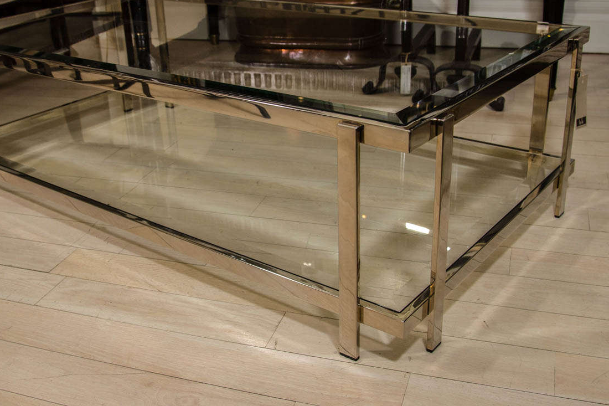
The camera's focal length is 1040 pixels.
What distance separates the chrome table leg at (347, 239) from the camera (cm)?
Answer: about 201.6cm
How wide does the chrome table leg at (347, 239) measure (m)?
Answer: about 0.037m
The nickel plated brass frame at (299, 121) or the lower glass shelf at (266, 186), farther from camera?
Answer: the lower glass shelf
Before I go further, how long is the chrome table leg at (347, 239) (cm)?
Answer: about 44.8cm
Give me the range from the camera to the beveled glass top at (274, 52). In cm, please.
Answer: about 238.1cm
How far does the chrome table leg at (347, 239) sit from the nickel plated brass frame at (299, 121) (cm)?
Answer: about 24.7cm
